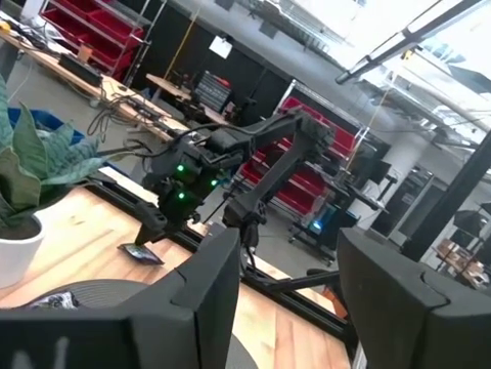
Looking at the image, is the potted plant situated on the gripper's left or right?

left

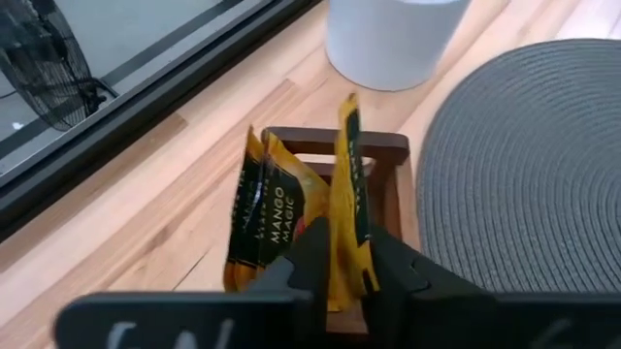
Looking at the image, is the white pot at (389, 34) situated on the gripper's left or right?

right

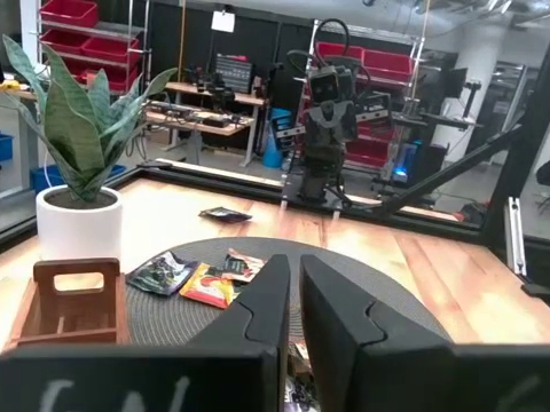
Looking at the image, is the potted plant situated on the gripper's left or right?

left

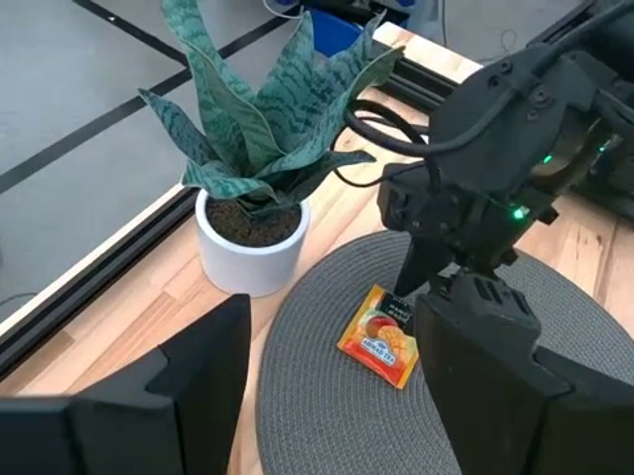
Looking at the image, is the white pot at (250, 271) situated on the gripper's left or right?

left

